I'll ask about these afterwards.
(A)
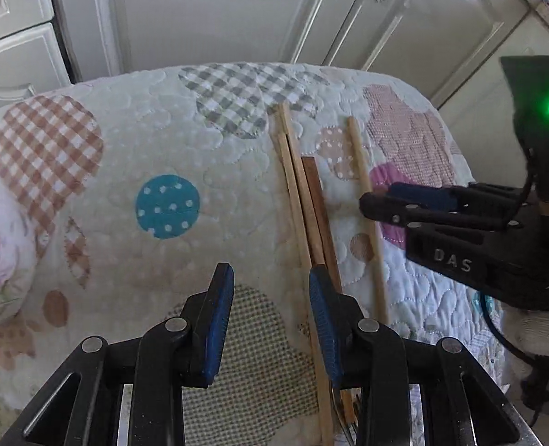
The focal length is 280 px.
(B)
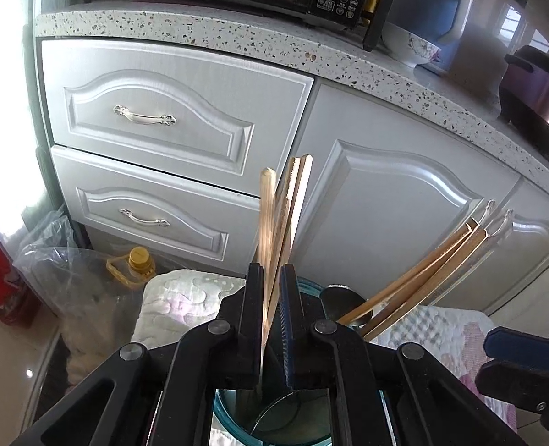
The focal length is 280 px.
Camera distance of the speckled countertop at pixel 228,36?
28.8 cm or so.
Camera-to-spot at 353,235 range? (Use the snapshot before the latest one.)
It's 19.5 cm away.
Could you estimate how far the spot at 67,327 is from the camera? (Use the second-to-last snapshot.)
Roughly 12.4 cm.
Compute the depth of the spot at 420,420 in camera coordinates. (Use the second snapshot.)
4.5 cm or so.
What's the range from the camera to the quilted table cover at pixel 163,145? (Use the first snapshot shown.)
It's roughly 17.9 cm from the lens.
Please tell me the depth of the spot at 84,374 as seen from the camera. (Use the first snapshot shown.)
Its depth is about 5.6 cm.
